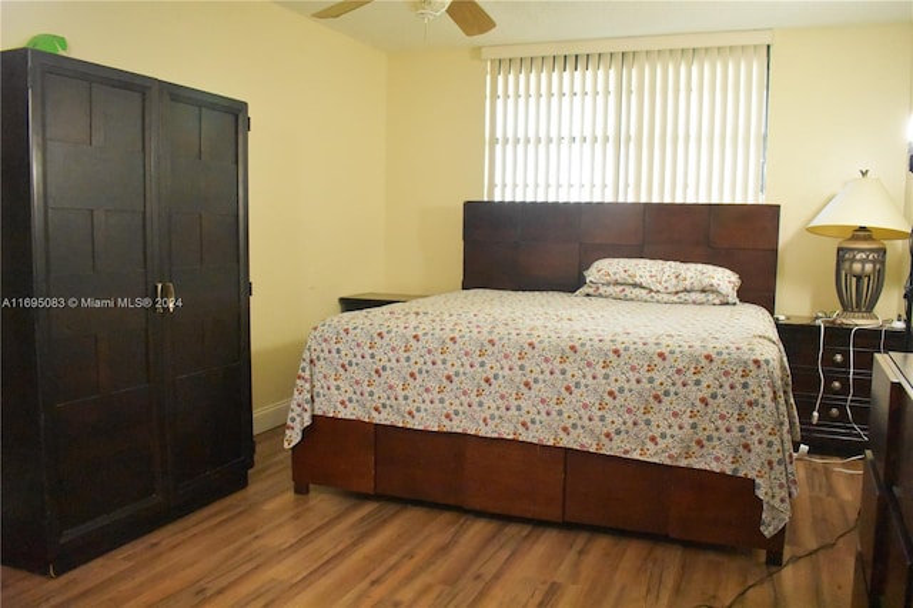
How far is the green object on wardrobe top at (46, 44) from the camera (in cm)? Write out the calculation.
Edge pixels: (29, 39), (68, 47)
Real size ≈ 15.4 cm
Size in the image = sqrt((68 - 29)^2 + (47 - 39)^2) = 40 px
Focal length ≈ 760 px
Distance = focal length * real size / size in the image = 760 * 15.4 / 40 = 292.6 cm
